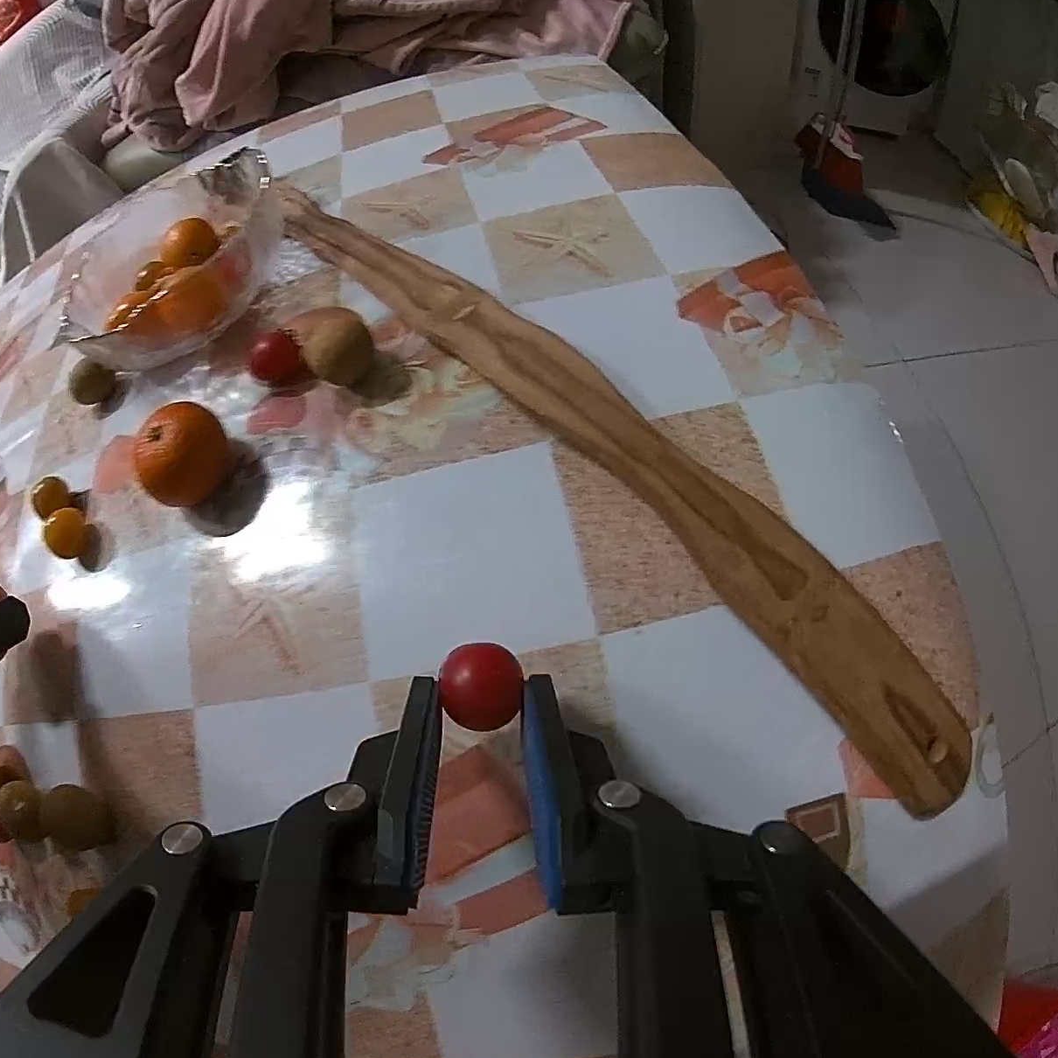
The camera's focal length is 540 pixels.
> Would a line sliding down from the top of the photo reach the long wooden paddle before the small red tomato at (481, 685)?
A) no
B) yes
B) yes
> If the small red tomato at (481, 685) tows the long wooden paddle behind it, which way is the pair heading in the image, left or right?
A) right
B) left
B) left
> If the long wooden paddle is struck on the side facing toward the small red tomato at (481, 685), which way does it get knocked from the camera's view, left or right?
A) left
B) right
B) right
